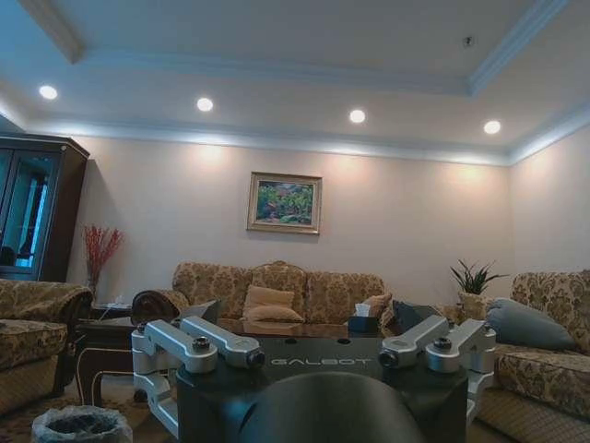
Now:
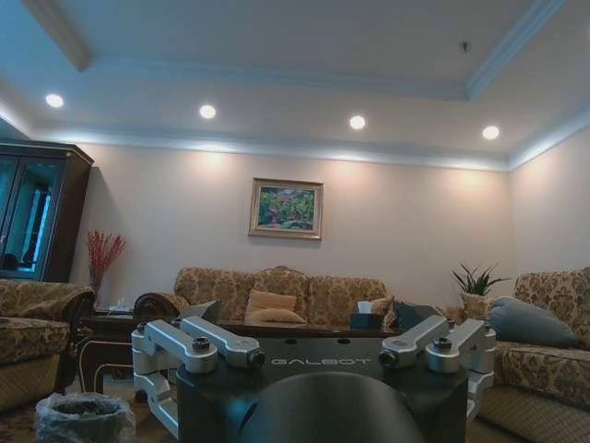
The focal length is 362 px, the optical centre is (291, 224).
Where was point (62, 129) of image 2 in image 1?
[56, 121]
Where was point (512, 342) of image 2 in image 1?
[509, 345]
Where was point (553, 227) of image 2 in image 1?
[552, 224]
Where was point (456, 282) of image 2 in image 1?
[454, 278]
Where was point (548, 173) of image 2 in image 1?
[549, 170]
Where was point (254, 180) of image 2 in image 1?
[253, 174]
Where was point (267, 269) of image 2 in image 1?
[265, 264]
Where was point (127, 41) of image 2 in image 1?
[122, 33]
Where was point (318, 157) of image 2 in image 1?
[317, 151]
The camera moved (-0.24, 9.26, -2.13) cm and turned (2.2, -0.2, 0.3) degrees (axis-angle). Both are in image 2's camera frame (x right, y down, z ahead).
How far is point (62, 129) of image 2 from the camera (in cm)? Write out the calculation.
Same point in image 1: (56, 121)
Lens distortion: small
Corrected for the turn = (56, 121) rotated by (-2.2, 0.2, -0.3) degrees = (60, 137)
Parallax in y = 137 − 129 = 8 px, too small to triangulate
Depth by eye ≈ 409.1 cm
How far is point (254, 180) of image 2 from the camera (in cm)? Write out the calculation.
Same point in image 1: (253, 174)
Lens distortion: small
Corrected for the turn = (253, 174) rotated by (-2.2, 0.2, -0.3) degrees = (254, 188)
Parallax in y = 188 − 180 = 8 px, too small to triangulate
Depth by eye ≈ 406.2 cm
